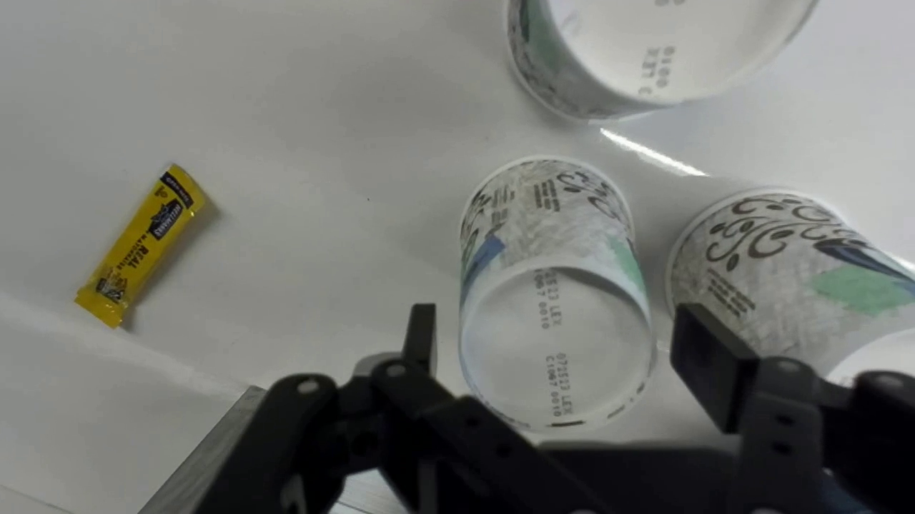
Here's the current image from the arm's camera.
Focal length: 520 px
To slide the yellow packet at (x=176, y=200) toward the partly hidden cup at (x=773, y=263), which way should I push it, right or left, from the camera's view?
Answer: right
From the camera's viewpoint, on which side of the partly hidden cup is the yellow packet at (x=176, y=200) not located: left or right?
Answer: right
